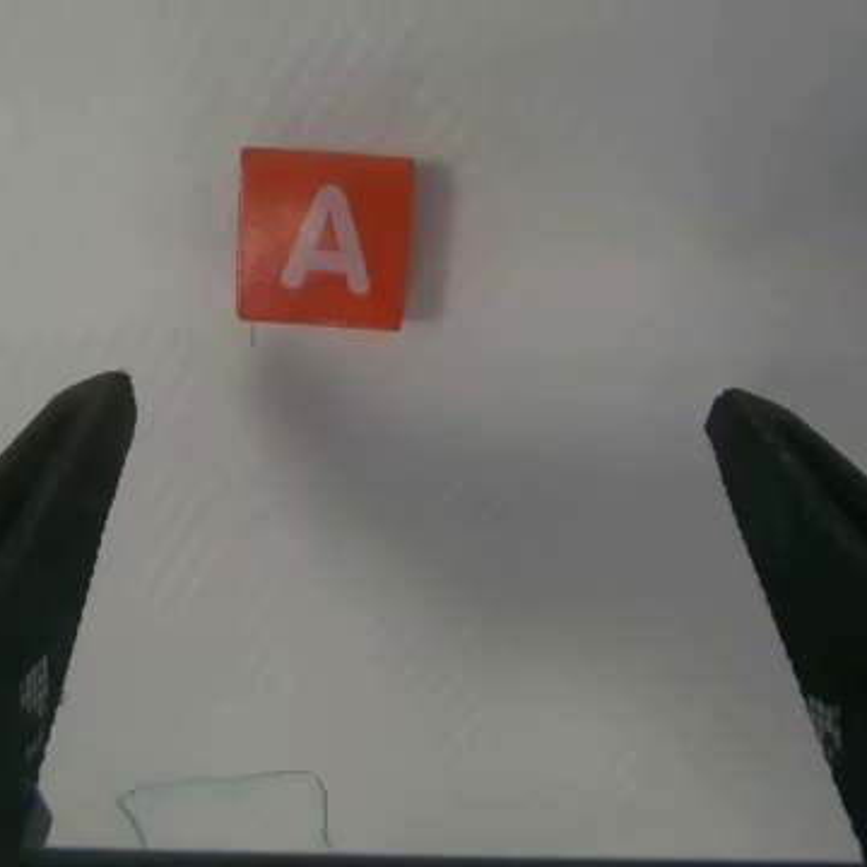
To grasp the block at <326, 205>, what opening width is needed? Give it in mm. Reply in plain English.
The span of the block at <326, 205> from edge to edge is 29 mm.

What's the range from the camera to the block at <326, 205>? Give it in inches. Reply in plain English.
Relative to the camera, the block at <326, 205> sits at a depth of 5.3 in.

